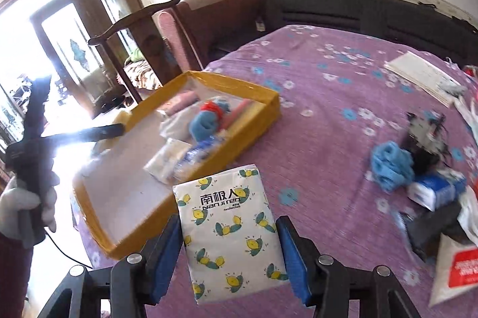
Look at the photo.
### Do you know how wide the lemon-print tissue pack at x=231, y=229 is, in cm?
5.0 centimeters

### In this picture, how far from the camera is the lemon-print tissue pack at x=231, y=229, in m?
0.104 meters

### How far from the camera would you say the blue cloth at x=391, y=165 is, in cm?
17.1 centimeters

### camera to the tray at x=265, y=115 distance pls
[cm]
28.0 centimeters

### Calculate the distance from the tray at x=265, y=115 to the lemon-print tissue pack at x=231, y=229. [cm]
21.1 centimeters

